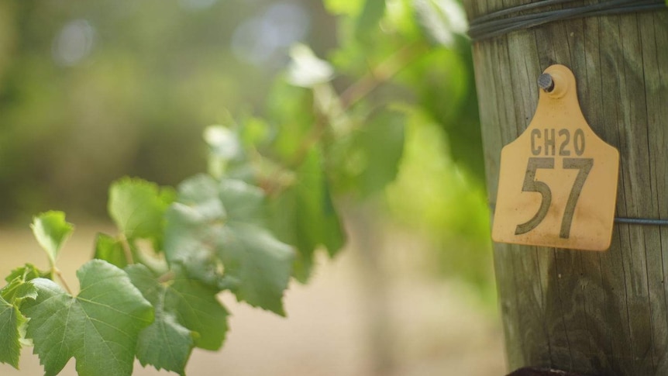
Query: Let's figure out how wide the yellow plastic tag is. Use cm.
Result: 6.1 centimeters
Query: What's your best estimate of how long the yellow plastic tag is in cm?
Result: 9.4 centimeters
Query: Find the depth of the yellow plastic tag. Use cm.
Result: 48.8 centimeters
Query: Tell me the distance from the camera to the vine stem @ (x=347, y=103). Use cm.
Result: 78.1 centimeters
